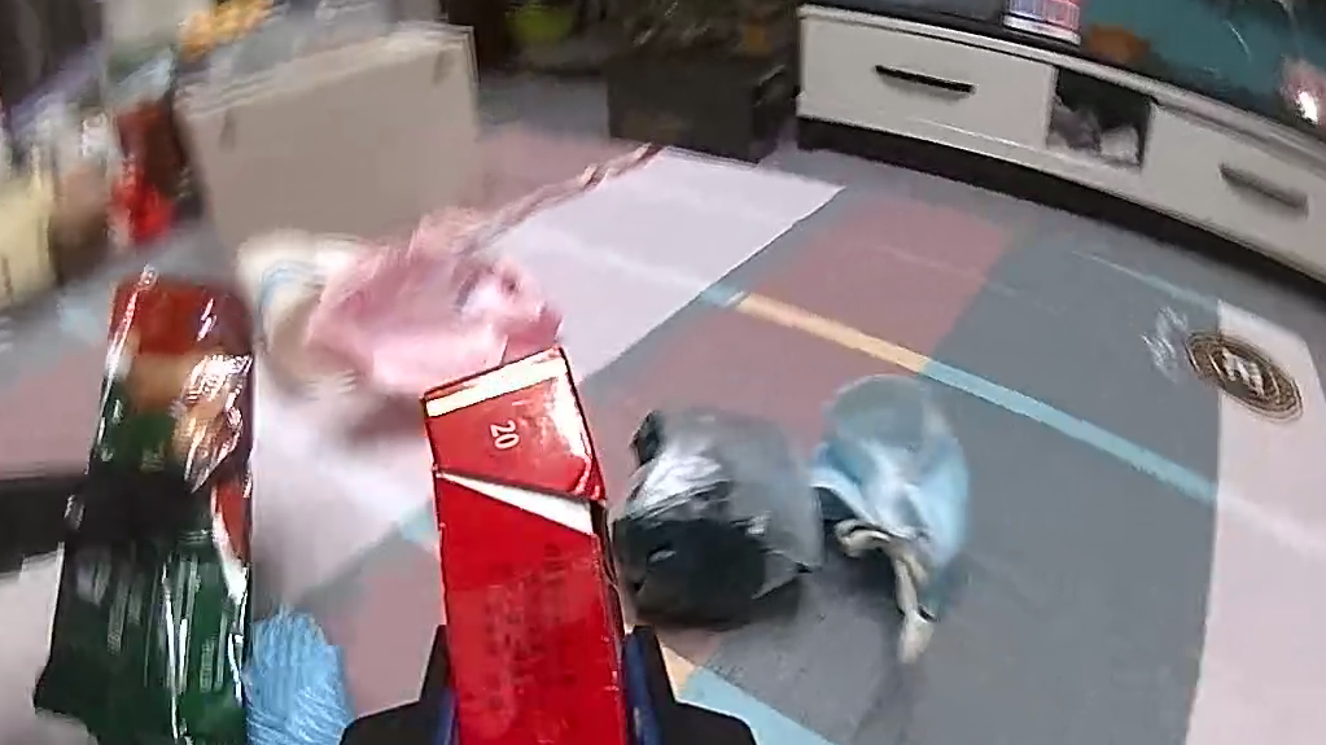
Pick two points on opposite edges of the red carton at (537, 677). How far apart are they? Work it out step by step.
Actual span ≈ 2.2 cm
Edge pixels: (454, 686), (622, 669)
Apparent span = sqrt((622 - 454)^2 + (686 - 669)^2) = 169 px
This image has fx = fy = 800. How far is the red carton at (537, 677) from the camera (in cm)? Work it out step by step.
Depth = focal length * actual span / apparent span = 800 * 2.2 / 169 = 10.4 cm
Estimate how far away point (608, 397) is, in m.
0.348
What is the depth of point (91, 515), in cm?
16.4
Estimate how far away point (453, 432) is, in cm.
11.3
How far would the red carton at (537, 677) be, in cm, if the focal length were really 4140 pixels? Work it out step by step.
Depth = focal length * actual span / apparent span = 4140 * 2.2 / 169 = 53.9 cm
